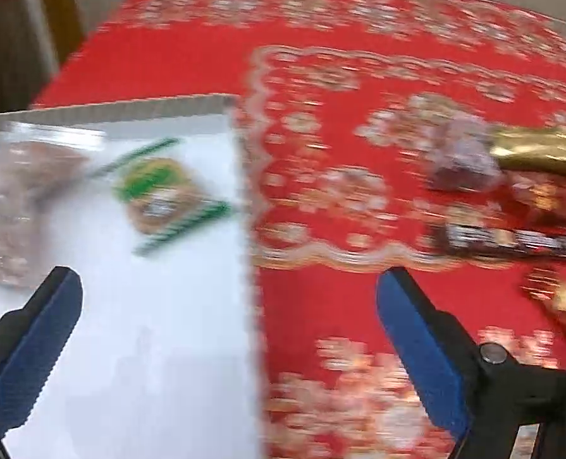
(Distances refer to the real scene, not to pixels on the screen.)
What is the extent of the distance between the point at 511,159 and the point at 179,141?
0.850 ft

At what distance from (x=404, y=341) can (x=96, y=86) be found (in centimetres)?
35.4

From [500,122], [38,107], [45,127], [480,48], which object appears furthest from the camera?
[480,48]

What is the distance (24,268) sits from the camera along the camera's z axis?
0.597ft

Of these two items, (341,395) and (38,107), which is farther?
(38,107)

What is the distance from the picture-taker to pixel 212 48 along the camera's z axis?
37.8 centimetres

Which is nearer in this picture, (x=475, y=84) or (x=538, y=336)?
(x=538, y=336)

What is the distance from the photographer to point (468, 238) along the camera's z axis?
241mm

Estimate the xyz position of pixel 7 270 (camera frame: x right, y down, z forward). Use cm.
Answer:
(-14.8, 2.9, 17.4)

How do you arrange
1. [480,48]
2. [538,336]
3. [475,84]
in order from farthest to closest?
[480,48] > [475,84] > [538,336]

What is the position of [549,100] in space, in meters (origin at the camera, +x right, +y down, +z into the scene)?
(0.337, -0.138, 0.378)

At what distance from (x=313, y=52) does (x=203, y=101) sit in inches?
7.16

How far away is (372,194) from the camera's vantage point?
268 mm

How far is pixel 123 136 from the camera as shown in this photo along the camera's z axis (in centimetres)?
26.4

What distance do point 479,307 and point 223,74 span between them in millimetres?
297

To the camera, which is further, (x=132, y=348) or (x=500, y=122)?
(x=500, y=122)

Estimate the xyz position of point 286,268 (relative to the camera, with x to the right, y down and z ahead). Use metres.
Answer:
(0.002, 0.023, 0.229)

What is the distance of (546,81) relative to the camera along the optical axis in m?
0.408

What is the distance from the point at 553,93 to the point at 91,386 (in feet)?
1.814

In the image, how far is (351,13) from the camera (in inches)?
18.28

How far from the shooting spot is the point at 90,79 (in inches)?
13.19

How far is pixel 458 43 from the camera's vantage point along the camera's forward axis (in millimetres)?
440

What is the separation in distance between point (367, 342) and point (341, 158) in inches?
5.60
